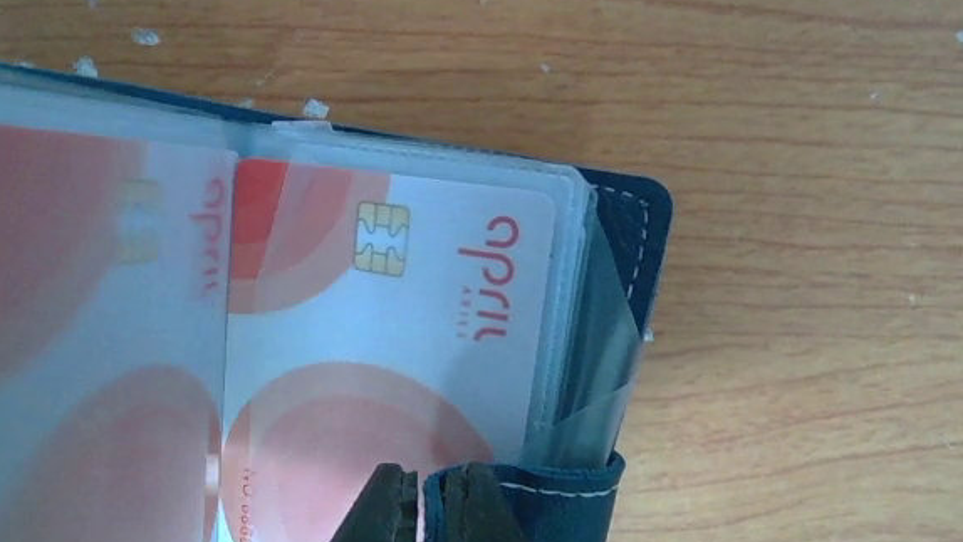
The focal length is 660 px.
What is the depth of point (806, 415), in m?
0.126
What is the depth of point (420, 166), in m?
0.098
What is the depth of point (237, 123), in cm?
11.3
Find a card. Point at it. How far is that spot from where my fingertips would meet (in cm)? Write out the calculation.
Where the fingertips would meet: pixel (435, 490), depth ~ 9.6 cm
Card: pixel (386, 294), depth ~ 10.2 cm
Ahead = object depth - fingertip depth = 10.2 - 9.6 = 0.6 cm
Right of the fingertips ~ -0.8 cm
Down from the fingertips ~ -2.8 cm
Straight-line distance = sqrt(ahead**2 + right**2 + down**2) = sqrt(0.6**2 + (-0.8)**2 + (-2.8)**2) = 3.0 cm
